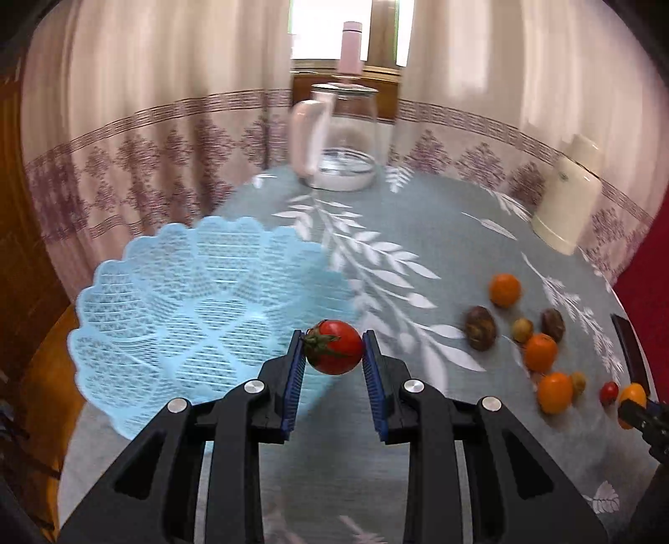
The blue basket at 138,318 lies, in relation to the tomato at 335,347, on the left side of it in the image.
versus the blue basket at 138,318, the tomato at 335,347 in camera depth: closer
